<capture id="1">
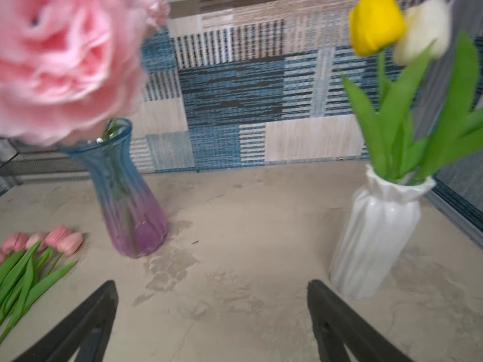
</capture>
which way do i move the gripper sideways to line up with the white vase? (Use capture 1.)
right
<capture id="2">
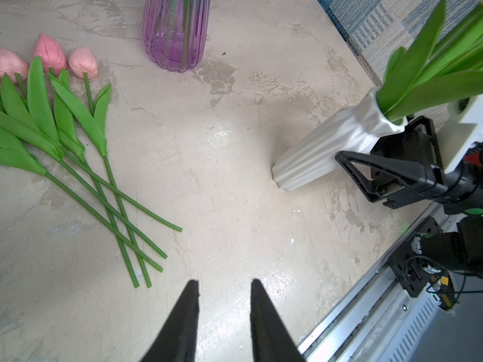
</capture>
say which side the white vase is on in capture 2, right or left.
right
